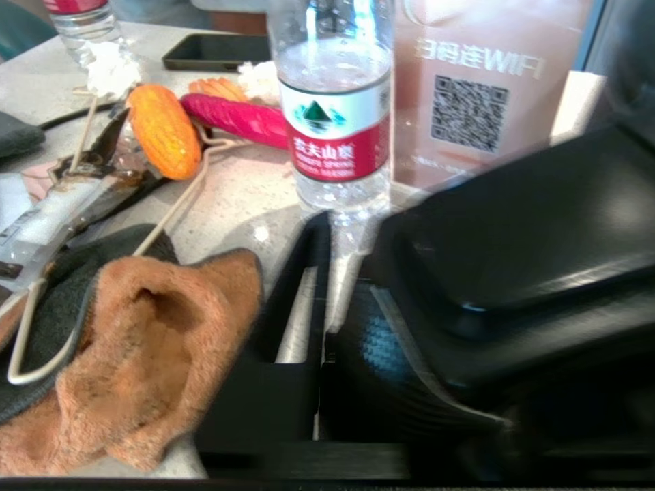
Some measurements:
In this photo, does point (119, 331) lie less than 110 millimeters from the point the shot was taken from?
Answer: no
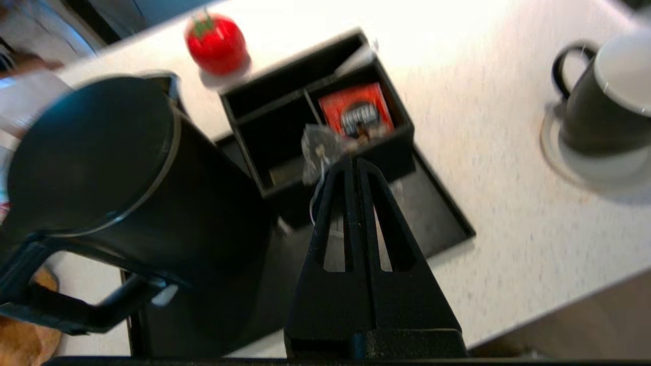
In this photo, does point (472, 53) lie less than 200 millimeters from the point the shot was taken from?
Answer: no
